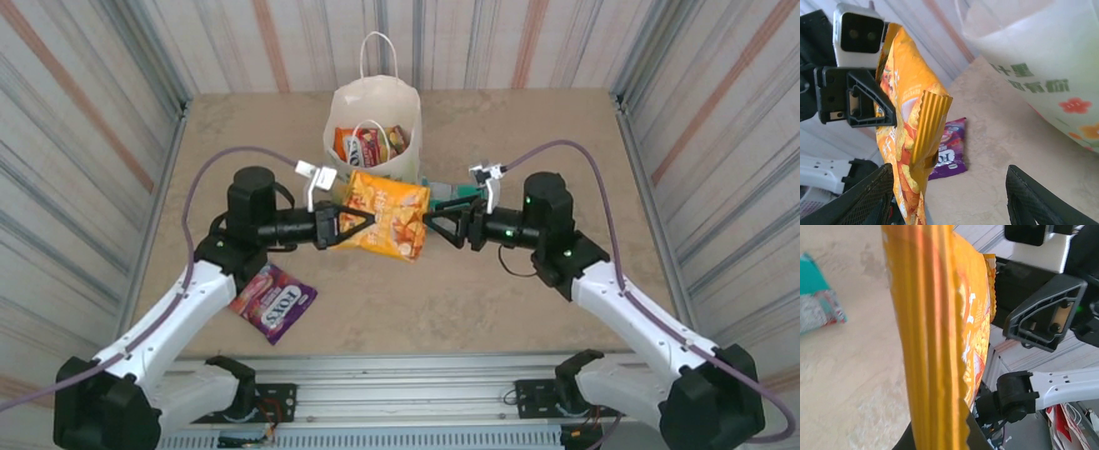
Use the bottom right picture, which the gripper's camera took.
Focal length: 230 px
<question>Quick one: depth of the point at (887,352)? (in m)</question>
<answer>I'd say 0.439 m.</answer>
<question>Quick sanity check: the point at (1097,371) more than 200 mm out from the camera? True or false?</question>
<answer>true</answer>
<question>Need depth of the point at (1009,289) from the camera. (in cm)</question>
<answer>The depth is 22.0 cm.</answer>
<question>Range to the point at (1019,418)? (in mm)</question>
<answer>The point at (1019,418) sits about 483 mm away.</answer>
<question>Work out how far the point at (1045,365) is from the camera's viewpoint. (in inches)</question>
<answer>31.7 in or so.</answer>
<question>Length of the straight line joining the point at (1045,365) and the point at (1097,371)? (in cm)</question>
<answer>It comes to 35.5 cm.</answer>
